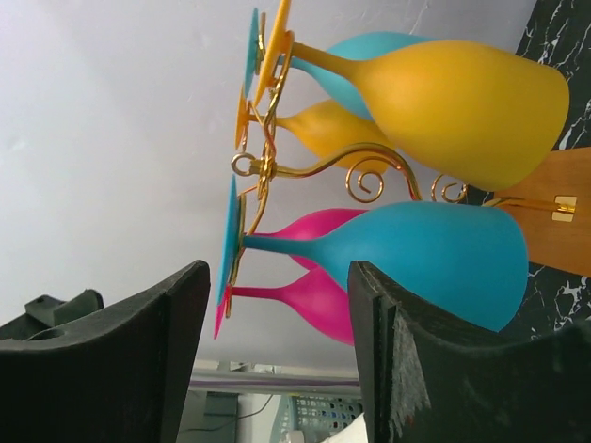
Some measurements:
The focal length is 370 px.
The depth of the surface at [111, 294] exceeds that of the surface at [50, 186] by 9.6 cm.
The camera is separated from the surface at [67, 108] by 51.9 cm.
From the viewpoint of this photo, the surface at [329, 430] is 76.9 cm away.
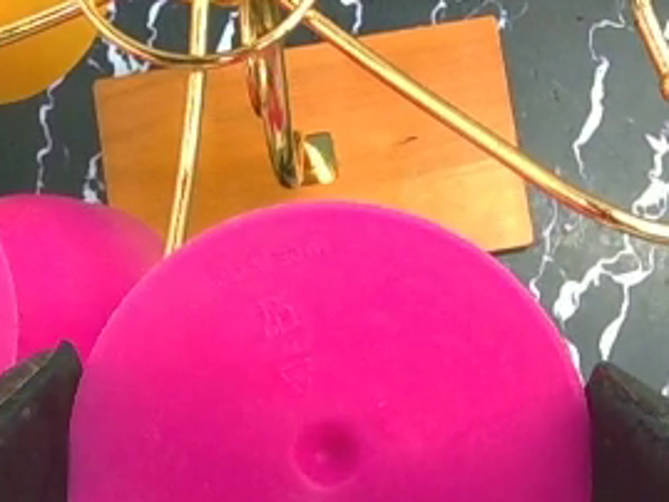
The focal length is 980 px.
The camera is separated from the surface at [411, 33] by 49.8 cm.
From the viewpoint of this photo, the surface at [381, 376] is 13.5 cm away.
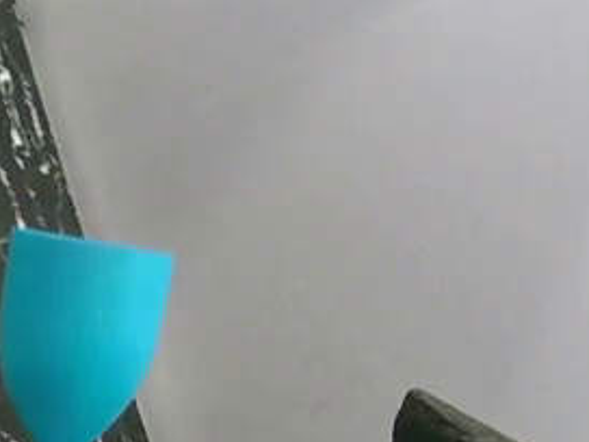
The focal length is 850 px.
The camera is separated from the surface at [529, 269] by 82.5 cm.
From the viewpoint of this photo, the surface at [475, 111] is 84.6 cm away.
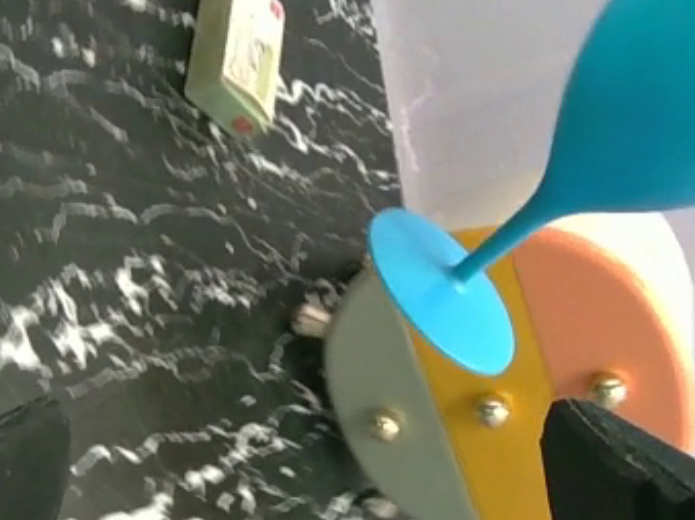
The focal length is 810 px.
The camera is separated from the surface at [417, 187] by 82.9 cm.
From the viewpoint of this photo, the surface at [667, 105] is 21.8 cm away.
